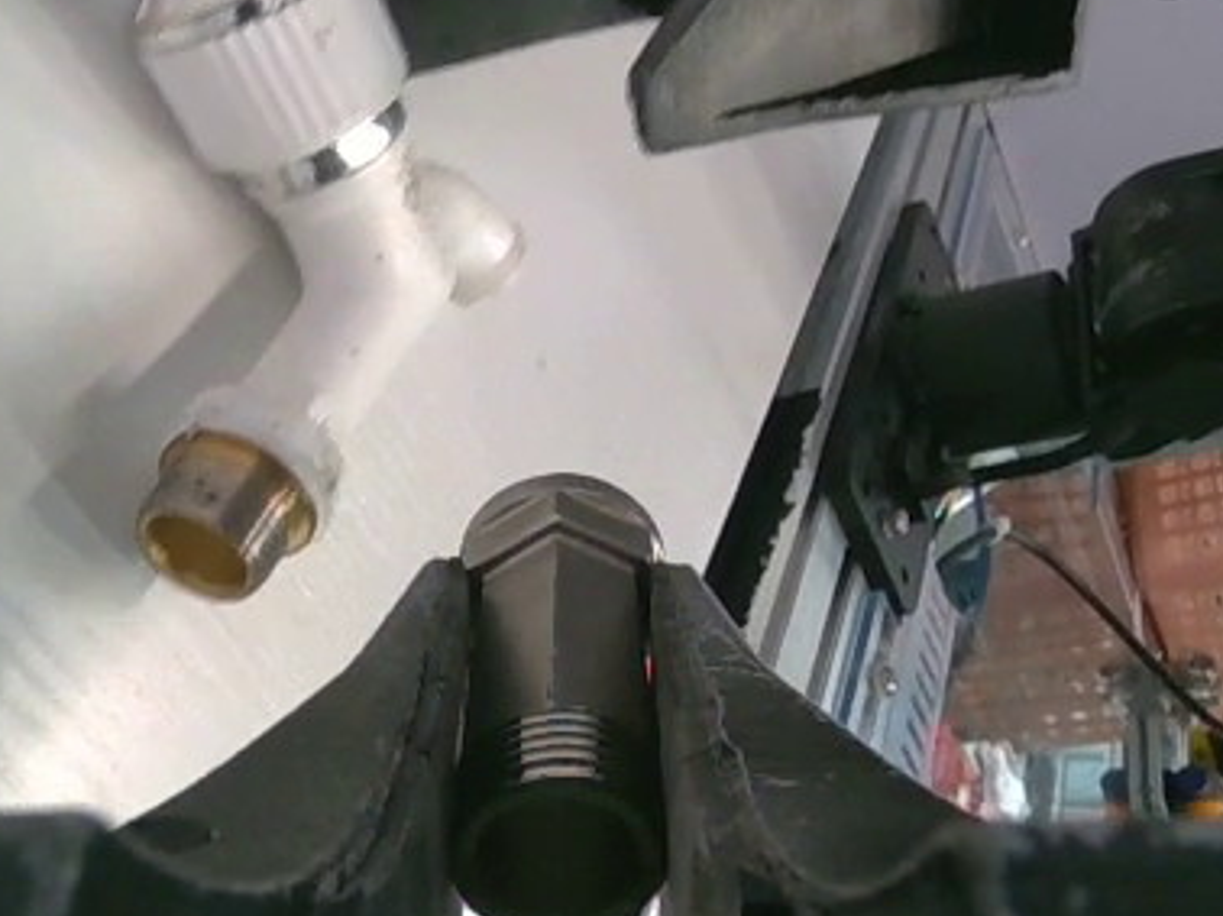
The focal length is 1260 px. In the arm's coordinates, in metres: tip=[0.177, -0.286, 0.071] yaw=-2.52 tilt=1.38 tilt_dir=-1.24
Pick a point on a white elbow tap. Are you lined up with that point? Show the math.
White elbow tap: at (266, 37)
Spot straight below the gripper: (166, 662)
Error right in the image ≈ -0.019 m, ignoring height (the point only appears right of the landing spot because of the viewpoint)
Error up in the image ≈ 0.085 m
Image right, in the arm's axes = (cos(yaw), sin(yaw)) = (cos(-2.52), sin(-2.52)) = (-0.813, -0.582)
Image up, in the arm's axes = (-sin(yaw), cos(yaw)) = (0.582, -0.813)
Move = error right * image right + error up * image up = -0.019 * (-0.813, -0.582) + 0.085 * (0.582, -0.813) = (0.065, -0.058) m
Goal = tip + move = (0.177, -0.286) + (0.065, -0.058) = (0.242, -0.344) m
Distance to move = sqrt(0.065^2 + (-0.058)^2) = 0.087 m
Lined up (within 0.02 m)? 0.087 >= 0.02, so no
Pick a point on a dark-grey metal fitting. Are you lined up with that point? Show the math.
Dark-grey metal fitting: at (561, 814)
Spot straight below the gripper: (166, 662)
Error right in the image ≈ -0.024 m, ignoring height (the point only appears right of the landing spot because of the viewpoint)
Error up in the image ≈ -0.026 m
Image right, in the arm's axes = (cos(yaw), sin(yaw)) = (cos(-2.52), sin(-2.52)) = (-0.813, -0.582)
Image up, in the arm's axes = (-sin(yaw), cos(yaw)) = (0.582, -0.813)
Move = error right * image right + error up * image up = -0.024 * (-0.813, -0.582) + (-0.026) * (0.582, -0.813) = (0.004, 0.035) m
Goal = tip + move = (0.177, -0.286) + (0.004, 0.035) = (0.181, -0.251) m
Distance to move = sqrt(0.004^2 + 0.035^2) = 0.035 m
Lined up (within 0.02 m)? 0.035 >= 0.02, so no
